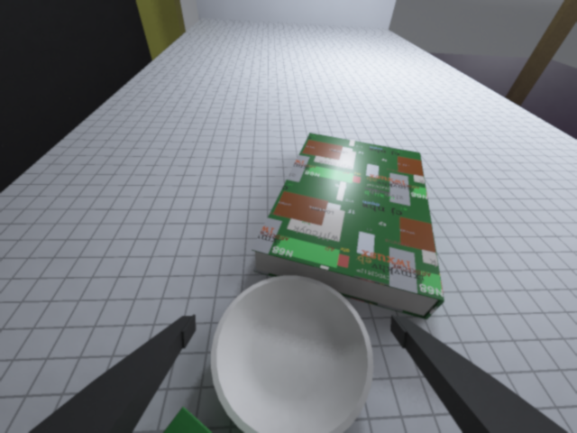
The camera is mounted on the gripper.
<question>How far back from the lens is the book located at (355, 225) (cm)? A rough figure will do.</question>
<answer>21 cm.</answer>
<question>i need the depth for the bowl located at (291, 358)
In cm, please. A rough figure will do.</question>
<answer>16 cm.</answer>
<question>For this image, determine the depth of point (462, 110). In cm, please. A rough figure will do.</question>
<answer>47 cm.</answer>
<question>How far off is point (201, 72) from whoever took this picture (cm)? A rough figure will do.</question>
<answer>54 cm.</answer>
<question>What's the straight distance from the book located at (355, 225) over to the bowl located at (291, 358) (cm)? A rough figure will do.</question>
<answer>11 cm.</answer>
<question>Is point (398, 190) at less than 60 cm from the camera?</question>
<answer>Yep.</answer>
